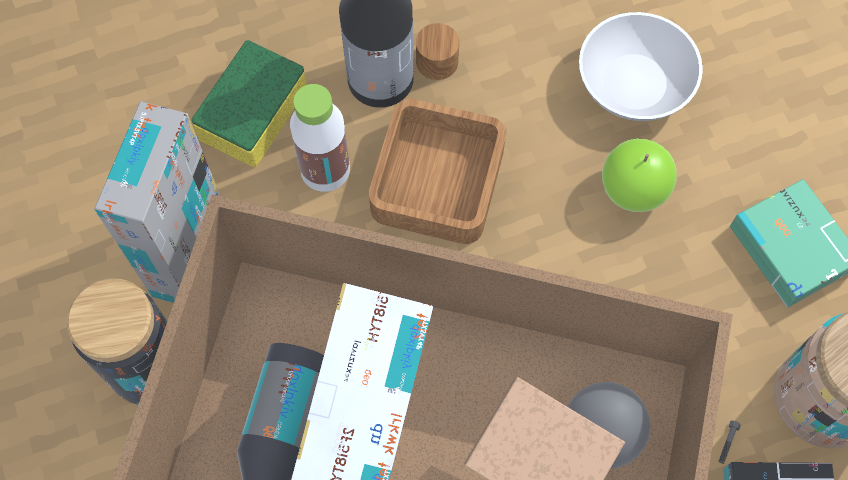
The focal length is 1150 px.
[request] How far is pixel column 610, row 92 to the bowl near column 640, row 66 (centimeters)? Digits only.
[reply] 4.0
[request] What's the as-the-crow-flies distance from the box near column 793, row 242 to the bottle near column 319, row 139 (centimeters)? Digits only.
[reply] 40.4
[request] What distance is the bottle near column 319, row 139 from the camera at (centimeters)? Digits only.
[reply] 92.4
